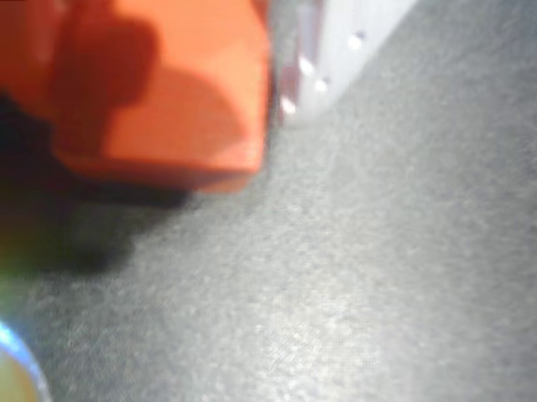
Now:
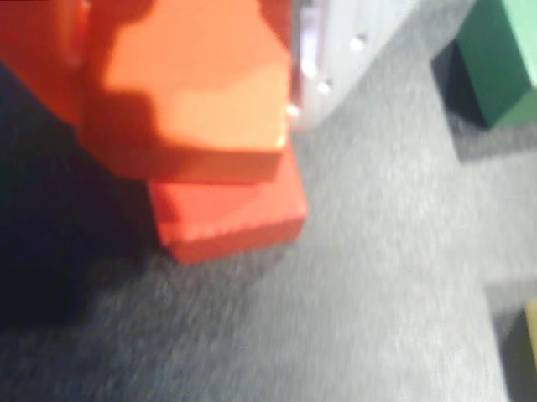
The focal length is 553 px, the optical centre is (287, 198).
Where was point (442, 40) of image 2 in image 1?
out of view
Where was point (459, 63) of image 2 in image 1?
out of view
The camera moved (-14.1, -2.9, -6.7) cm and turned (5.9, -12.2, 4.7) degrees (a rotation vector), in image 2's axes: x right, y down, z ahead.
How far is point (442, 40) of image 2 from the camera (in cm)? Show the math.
Same point in image 1: out of view, so can't triangulate
Depth ≈ 8.1 cm
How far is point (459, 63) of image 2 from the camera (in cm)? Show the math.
Same point in image 1: out of view, so can't triangulate
Depth ≈ 8.0 cm
